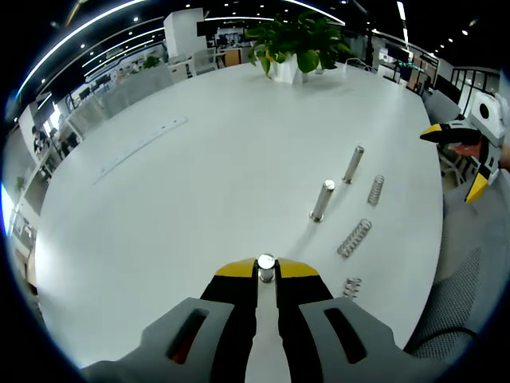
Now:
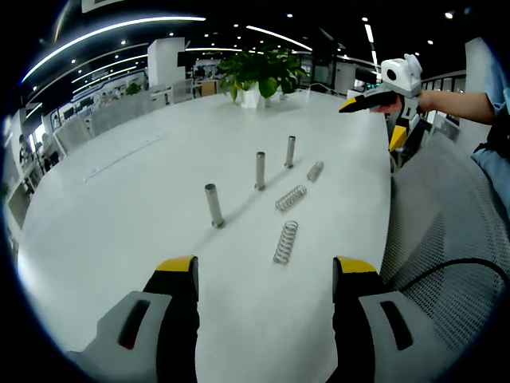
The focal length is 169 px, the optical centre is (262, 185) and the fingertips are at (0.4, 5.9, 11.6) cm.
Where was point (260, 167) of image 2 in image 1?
[324, 199]
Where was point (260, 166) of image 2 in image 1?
[323, 198]
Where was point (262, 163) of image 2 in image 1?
[327, 194]
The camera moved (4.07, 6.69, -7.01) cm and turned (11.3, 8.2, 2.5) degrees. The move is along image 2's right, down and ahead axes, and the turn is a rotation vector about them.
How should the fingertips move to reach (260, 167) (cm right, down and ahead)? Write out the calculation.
In image 1: (324, 199)
Lens distortion: small
With the camera's turn undone = (324, 199) rotated by (-11.3, -8.2, -2.5) degrees = (301, 230)
Shift in y = 230 - 167 = 63 px
Pixels from centre = 230 - 185 = 45 px
Depth = (focal length * move down - pixels from centre * move ahead) / shift = (169 * 6.69 - 45 * (-7.01)) / 63 = (1130.61 - (-315.45)) / 63 = 1446.06 / 63 = 23.0 cm
Right of the camera: about -0.2 cm
Down from the camera: about -2.6 cm
From the fingertips = (right, down, depth) - fingertips = (-0.2, -2.6, 23.0) - (0.4, 5.9, 11.6) = (-0.6, -8.5, 11.4) cm
Between the fingers? no
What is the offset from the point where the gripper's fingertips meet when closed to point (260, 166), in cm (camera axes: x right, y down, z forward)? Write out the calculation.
In image 1: (323, 198)
Lens distortion: small
With the camera's turn undone = (323, 198) rotated by (-11.3, -8.2, -2.5) degrees = (300, 229)
Shift in y = 229 - 166 = 63 px
Pixels from centre = 229 - 185 = 44 px
Depth = (focal length * move down - pixels from centre * move ahead) / shift = (169 * 6.69 - 44 * (-7.01)) / 63 = (1130.61 - (-308.44)) / 63 = 1439.05 / 63 = 22.8 cm
Right of the camera = (x - centre x) * depth / focal length = (260 - 262) * 22.8 / 169 = -0.3 cm
Down from the camera = (y - centre y) * depth / focal length = (166 - 185) * 22.8 / 169 = -2.6 cm
From the fingertips = (right, down, depth) - fingertips = (-0.3, -2.6, 22.8) - (0.4, 5.9, 11.6) = (-0.7, -8.5, 11.2) cm
Between the fingers? no
